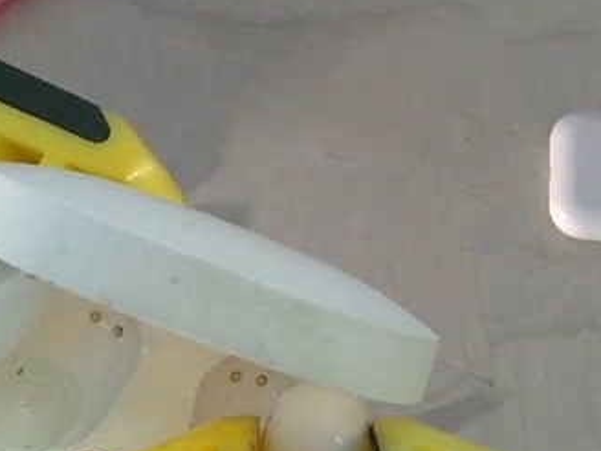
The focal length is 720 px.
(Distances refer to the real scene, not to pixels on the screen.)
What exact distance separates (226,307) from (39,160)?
0.175ft

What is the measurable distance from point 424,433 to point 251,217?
0.874ft

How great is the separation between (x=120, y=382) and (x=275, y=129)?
0.877ft

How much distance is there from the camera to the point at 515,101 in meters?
0.343

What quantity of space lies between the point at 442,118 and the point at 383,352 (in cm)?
28.3

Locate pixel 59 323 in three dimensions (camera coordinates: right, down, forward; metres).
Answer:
(-0.034, 0.014, 0.101)

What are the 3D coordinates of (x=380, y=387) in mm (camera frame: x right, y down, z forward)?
(9, 17, 78)

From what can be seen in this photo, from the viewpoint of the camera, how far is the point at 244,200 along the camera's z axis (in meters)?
0.350

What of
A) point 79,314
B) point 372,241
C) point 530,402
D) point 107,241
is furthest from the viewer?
point 372,241

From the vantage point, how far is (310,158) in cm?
35.1

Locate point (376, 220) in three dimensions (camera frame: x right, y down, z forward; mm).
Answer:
(36, -2, 338)

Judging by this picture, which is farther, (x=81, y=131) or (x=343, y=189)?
(x=343, y=189)

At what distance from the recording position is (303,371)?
7.3cm

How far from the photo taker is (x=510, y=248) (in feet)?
1.067

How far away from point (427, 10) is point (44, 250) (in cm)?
32.6

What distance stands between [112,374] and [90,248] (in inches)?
1.36

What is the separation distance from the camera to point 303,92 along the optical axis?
36.1 centimetres

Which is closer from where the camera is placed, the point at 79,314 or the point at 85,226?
the point at 85,226

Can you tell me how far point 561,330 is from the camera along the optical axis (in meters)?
0.313

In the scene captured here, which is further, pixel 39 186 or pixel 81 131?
pixel 81 131

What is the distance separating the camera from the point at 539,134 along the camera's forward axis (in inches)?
13.27

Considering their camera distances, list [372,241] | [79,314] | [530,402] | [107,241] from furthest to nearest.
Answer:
[372,241] → [530,402] → [79,314] → [107,241]

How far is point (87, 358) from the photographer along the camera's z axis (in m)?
0.101
